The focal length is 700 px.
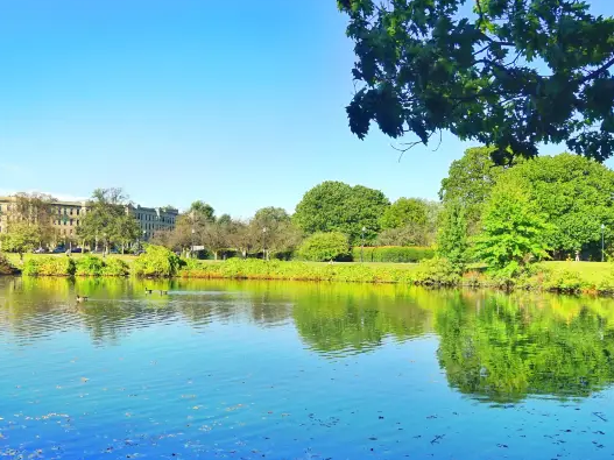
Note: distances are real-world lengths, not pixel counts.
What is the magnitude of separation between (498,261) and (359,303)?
22603mm

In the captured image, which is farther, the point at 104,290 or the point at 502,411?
the point at 104,290

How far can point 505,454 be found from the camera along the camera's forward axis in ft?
41.6

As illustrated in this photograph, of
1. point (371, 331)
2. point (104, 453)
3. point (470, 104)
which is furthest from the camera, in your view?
point (371, 331)

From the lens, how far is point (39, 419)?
13901mm

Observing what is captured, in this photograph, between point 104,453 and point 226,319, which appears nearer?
point 104,453

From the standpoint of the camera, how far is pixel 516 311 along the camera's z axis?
44.4m

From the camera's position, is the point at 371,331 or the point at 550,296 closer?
the point at 371,331

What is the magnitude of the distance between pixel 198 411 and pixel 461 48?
11102mm

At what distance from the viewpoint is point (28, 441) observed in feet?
40.1

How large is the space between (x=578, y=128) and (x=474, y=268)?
69.1 metres

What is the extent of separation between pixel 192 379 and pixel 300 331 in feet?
43.8

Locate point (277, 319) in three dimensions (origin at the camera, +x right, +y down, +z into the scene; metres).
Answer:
(-1.57, 4.79, 37.27)

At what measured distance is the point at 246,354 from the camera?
24.5 m

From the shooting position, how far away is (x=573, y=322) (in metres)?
38.1

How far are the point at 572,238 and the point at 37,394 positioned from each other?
67.8 meters

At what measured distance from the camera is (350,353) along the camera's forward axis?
25421mm

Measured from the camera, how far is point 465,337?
31.0 metres

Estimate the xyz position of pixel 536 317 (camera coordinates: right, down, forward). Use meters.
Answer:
(12.77, 4.93, 40.59)

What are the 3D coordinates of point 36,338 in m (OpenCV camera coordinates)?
(-10.66, 4.27, 26.74)

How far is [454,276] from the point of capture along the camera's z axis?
72.4 m

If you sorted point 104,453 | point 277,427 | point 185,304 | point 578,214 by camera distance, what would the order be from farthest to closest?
point 578,214 > point 185,304 > point 277,427 > point 104,453

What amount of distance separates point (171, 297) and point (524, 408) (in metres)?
37.9
